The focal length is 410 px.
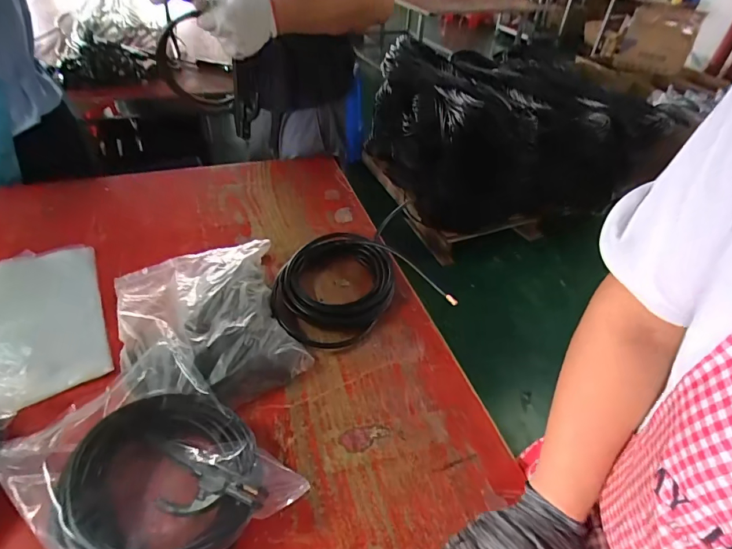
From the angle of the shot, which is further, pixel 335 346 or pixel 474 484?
pixel 335 346

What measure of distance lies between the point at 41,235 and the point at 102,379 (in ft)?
1.497

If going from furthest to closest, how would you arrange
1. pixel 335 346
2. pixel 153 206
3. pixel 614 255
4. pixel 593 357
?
pixel 153 206 → pixel 335 346 → pixel 593 357 → pixel 614 255

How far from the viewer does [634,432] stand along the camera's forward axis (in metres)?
0.364

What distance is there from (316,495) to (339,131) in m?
0.983

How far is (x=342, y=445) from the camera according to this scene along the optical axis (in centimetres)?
57.9

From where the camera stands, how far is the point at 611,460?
0.373 metres

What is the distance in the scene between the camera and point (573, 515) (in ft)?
1.233

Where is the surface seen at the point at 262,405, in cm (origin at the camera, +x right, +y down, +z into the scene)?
(-15.4, 19.5, 61.7)

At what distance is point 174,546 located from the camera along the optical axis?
450 millimetres

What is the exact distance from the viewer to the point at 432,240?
6.184 ft

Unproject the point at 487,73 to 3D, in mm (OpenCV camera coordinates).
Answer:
(517, -854, 1746)

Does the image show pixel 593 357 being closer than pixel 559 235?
Yes

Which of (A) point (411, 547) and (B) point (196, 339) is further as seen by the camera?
(B) point (196, 339)

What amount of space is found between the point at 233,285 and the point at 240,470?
0.316 m

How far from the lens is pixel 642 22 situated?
206.3 cm

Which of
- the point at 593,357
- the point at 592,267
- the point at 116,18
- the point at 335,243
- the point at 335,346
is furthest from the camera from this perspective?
the point at 116,18

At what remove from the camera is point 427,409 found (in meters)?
0.627

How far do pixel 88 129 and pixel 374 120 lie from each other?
1634 mm

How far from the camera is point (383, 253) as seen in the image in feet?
2.668

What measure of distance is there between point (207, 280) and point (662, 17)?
2.581 meters

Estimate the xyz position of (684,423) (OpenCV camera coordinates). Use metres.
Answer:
(0.188, 0.088, 0.242)

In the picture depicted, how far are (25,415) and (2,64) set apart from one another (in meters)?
0.805
